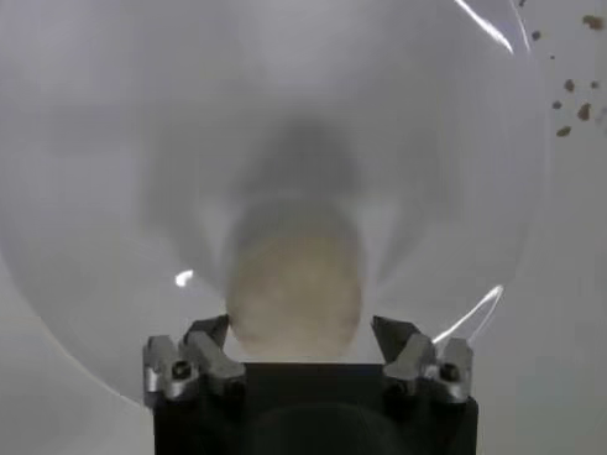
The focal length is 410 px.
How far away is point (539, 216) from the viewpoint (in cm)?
27.6

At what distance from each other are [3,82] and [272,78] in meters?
0.143

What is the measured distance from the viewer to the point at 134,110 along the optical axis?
8.91 inches

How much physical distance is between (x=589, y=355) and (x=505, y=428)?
3.08 inches

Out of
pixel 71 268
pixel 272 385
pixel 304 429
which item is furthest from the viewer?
pixel 71 268

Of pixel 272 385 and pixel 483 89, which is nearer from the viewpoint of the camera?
pixel 272 385

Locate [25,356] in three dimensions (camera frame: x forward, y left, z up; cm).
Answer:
(23.6, 17.0, -7.9)

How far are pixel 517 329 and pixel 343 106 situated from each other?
0.190 m

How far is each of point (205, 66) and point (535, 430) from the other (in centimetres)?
33.1

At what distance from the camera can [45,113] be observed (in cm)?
21.2

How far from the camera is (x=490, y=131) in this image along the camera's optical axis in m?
0.250

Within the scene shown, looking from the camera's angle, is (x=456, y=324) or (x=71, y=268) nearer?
(x=71, y=268)

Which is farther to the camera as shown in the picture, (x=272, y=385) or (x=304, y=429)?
(x=272, y=385)

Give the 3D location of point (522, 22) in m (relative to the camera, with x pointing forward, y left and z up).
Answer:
(0.260, -0.137, 0.128)

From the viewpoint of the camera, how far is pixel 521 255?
10.74 inches

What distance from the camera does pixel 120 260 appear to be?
0.767 ft

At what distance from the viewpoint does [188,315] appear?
0.245 m

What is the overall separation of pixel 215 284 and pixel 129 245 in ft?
0.184

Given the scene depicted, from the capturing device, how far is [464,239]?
261 millimetres

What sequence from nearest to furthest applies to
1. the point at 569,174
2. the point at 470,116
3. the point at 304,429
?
the point at 304,429 → the point at 470,116 → the point at 569,174

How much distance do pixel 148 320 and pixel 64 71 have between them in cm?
14.9

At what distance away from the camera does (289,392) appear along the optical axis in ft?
0.472

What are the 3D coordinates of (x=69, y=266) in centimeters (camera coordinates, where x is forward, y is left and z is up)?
(22.7, 13.6, -2.3)
